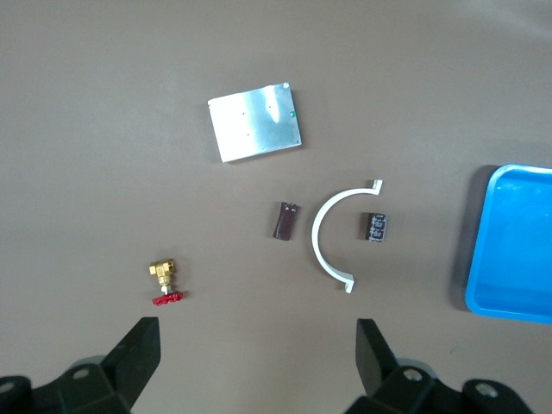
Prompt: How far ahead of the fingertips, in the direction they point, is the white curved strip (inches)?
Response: 15.8 inches

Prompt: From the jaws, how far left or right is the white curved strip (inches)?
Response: right by 4.6 inches

